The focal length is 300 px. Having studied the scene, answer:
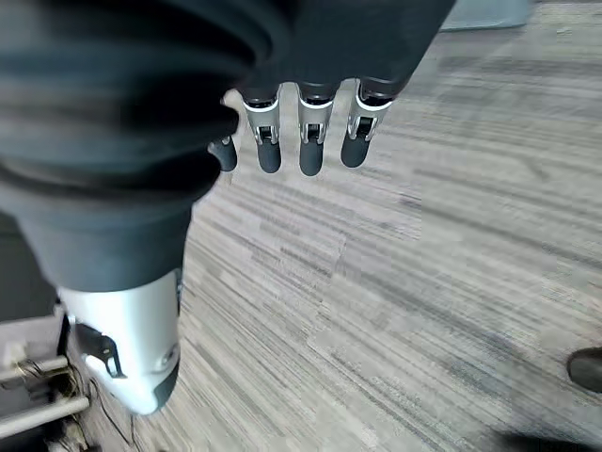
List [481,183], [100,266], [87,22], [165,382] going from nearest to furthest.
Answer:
1. [87,22]
2. [100,266]
3. [165,382]
4. [481,183]

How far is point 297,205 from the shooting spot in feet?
2.64

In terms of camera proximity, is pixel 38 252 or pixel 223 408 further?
pixel 223 408

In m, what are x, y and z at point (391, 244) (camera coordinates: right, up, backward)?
(0.231, -0.011, -0.650)

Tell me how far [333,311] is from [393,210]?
0.28 meters

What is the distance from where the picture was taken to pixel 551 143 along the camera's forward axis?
0.50 m

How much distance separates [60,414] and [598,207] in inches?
83.20

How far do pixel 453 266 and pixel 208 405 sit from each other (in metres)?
0.83

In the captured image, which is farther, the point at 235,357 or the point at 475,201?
the point at 235,357

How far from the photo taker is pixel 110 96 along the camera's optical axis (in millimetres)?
47

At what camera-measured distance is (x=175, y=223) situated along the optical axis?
0.229 ft

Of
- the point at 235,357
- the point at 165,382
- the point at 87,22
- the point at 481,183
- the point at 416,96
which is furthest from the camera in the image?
the point at 235,357

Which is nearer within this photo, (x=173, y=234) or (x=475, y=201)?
(x=173, y=234)

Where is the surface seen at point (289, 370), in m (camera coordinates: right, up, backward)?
(0.008, -0.344, -0.779)

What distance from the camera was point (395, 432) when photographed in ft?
2.00

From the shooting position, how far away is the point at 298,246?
2.603ft

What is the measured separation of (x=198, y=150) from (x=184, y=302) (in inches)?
42.65

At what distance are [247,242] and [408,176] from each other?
1.596 feet

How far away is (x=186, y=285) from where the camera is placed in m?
1.07

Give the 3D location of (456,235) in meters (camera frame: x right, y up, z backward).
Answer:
(0.331, 0.007, -0.578)

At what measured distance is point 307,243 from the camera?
2.556 ft

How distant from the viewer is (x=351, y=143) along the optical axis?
162 millimetres

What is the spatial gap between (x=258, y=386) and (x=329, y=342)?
0.27 metres
